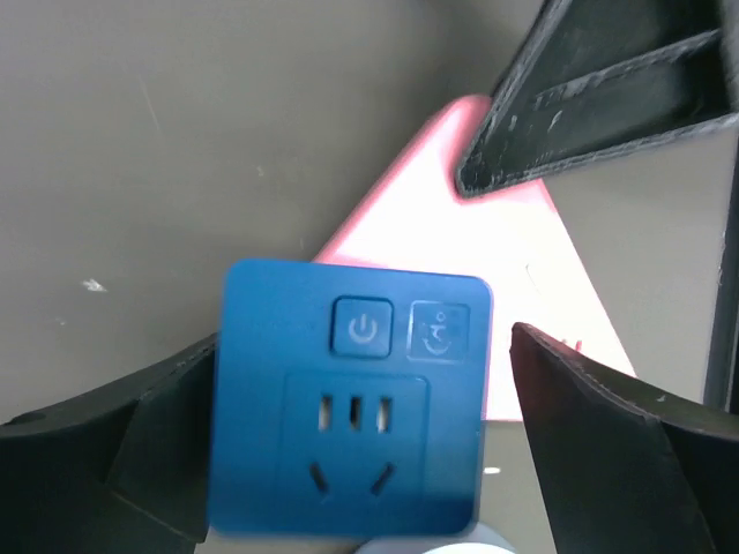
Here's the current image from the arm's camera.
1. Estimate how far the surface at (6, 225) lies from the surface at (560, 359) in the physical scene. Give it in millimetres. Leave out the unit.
191
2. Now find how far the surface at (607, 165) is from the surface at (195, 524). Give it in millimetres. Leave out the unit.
240
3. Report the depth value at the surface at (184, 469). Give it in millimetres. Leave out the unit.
101
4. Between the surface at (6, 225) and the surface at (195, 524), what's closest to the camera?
surface at (195, 524)
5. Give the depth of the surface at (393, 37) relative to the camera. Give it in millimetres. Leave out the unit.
208
